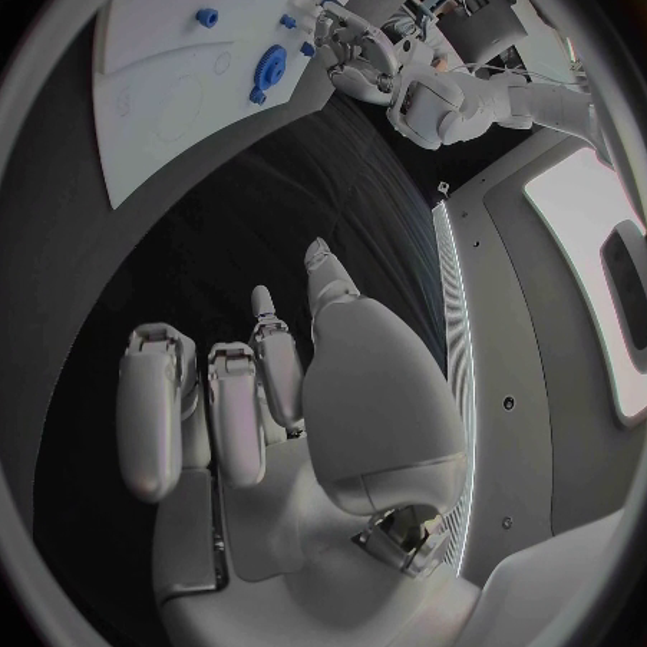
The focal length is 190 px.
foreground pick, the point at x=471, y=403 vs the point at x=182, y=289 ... The point at x=182, y=289
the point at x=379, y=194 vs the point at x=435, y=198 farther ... The point at x=435, y=198
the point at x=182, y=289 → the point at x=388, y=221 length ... 1356 mm
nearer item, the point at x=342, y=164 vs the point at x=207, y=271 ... The point at x=207, y=271
